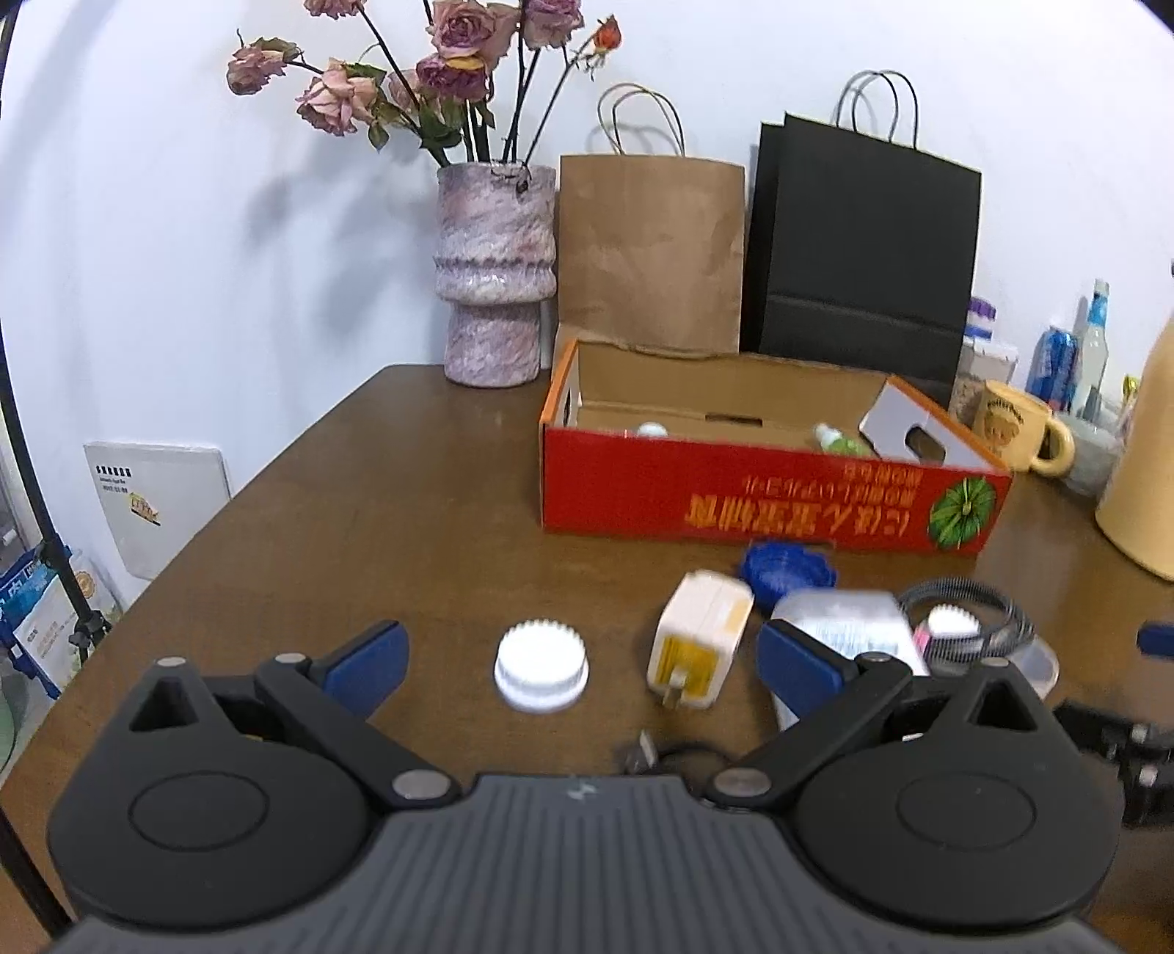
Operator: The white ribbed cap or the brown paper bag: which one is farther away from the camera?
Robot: I'd go with the brown paper bag.
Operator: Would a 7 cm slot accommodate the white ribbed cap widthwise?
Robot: yes
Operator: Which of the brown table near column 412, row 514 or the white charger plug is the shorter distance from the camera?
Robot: The nearer one is the white charger plug.
